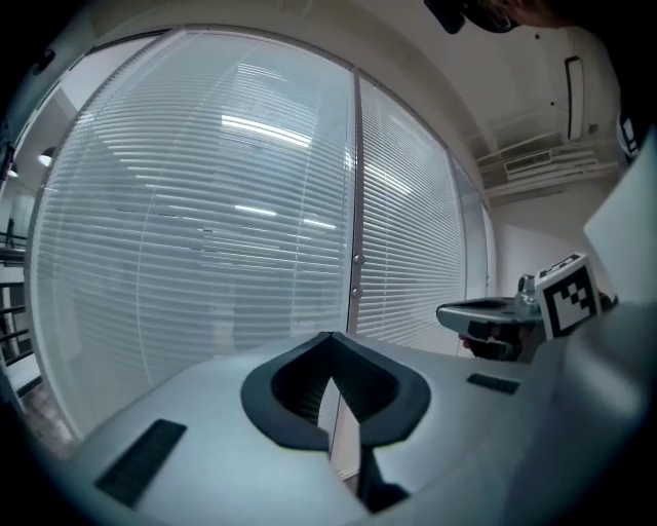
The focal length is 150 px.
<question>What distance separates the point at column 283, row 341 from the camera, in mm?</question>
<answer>That's 360 mm.</answer>
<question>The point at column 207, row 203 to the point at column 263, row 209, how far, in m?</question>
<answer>I get 0.135 m.</answer>
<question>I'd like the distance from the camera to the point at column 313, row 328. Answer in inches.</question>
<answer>16.0 in from the camera.</answer>
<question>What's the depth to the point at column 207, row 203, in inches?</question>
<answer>That's 11.6 in.</answer>
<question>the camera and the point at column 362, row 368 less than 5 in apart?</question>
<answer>Yes.</answer>
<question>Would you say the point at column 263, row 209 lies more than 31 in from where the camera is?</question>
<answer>No.</answer>
